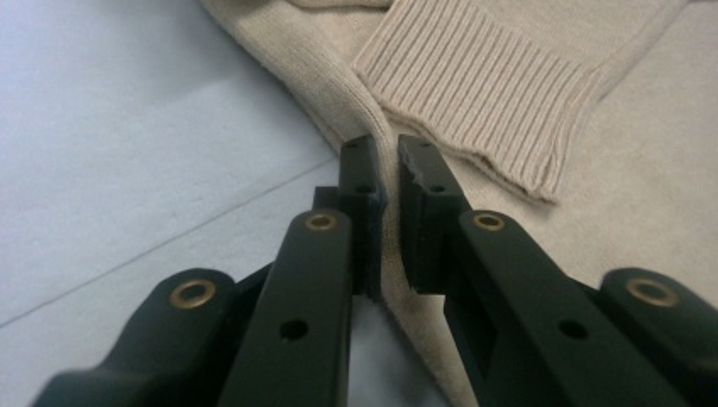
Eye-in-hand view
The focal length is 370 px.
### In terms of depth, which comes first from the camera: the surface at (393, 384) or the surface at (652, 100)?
surface at (393, 384)

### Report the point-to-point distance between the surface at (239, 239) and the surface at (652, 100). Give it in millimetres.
161

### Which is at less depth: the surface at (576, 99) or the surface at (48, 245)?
surface at (48, 245)

